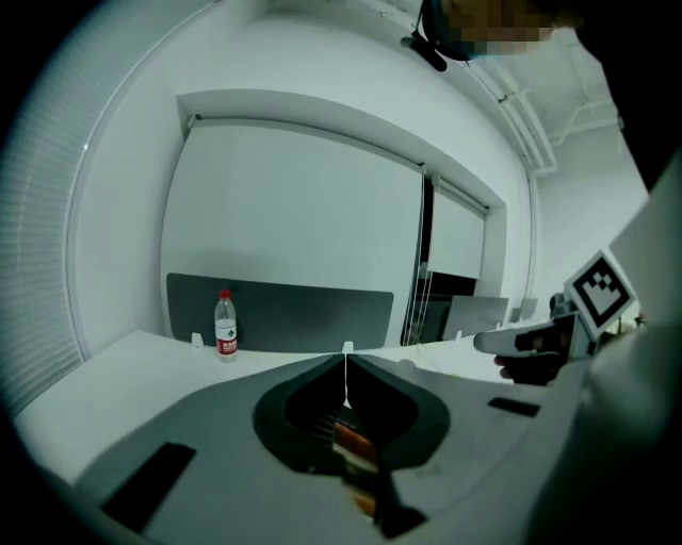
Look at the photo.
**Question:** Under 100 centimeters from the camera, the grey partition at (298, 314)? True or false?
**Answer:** True

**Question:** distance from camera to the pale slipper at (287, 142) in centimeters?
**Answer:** I don't see the pale slipper anywhere in the frame.

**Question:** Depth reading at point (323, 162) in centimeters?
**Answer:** The depth of point (323, 162) is 63.6 centimeters.

